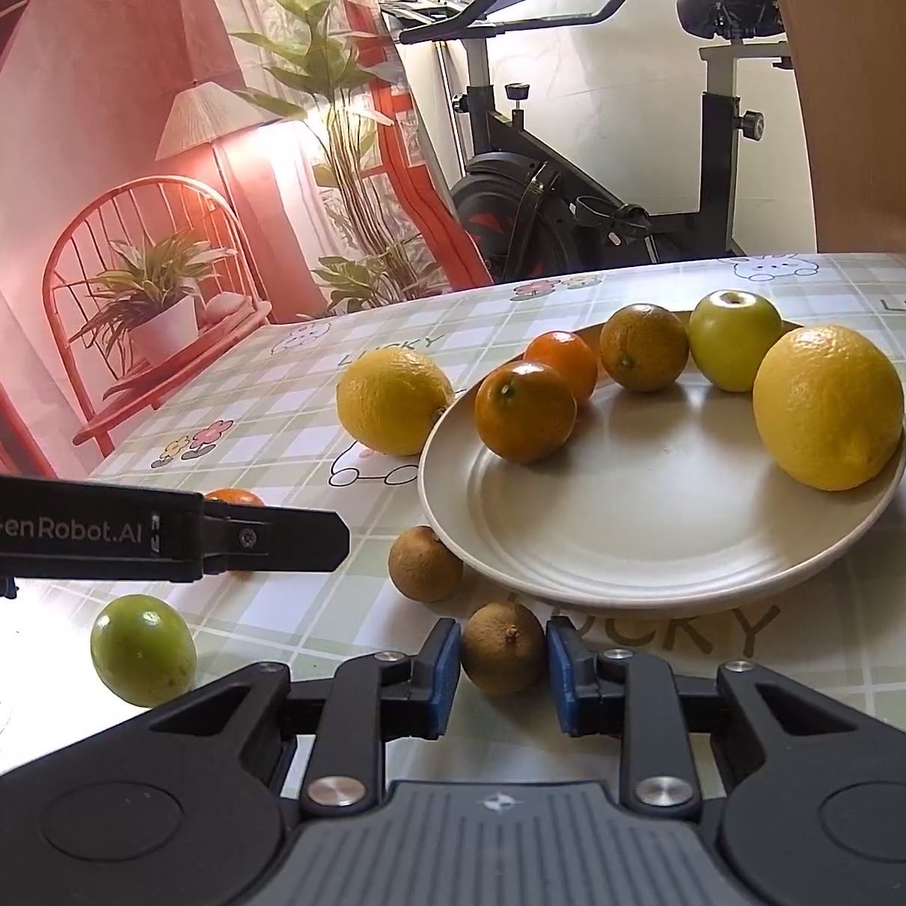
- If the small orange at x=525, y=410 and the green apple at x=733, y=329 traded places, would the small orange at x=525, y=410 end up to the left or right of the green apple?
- right
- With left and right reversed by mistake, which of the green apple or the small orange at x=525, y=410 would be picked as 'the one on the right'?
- the small orange
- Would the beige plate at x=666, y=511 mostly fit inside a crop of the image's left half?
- no
